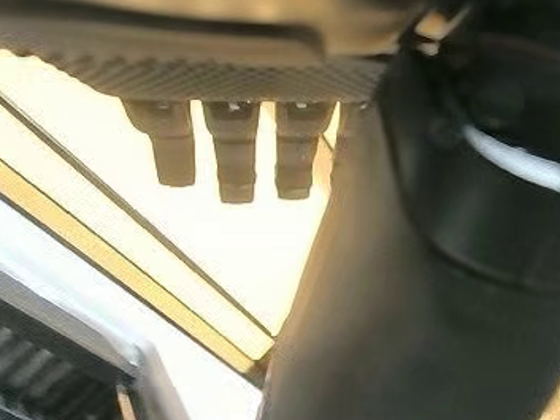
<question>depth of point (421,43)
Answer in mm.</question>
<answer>56 mm</answer>
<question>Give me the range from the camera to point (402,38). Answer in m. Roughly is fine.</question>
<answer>0.06 m</answer>
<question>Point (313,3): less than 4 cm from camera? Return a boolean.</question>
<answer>false</answer>
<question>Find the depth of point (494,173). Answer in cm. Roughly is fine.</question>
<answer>5 cm</answer>
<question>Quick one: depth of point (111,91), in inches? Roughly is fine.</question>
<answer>3 in</answer>
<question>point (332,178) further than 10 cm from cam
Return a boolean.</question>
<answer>false</answer>
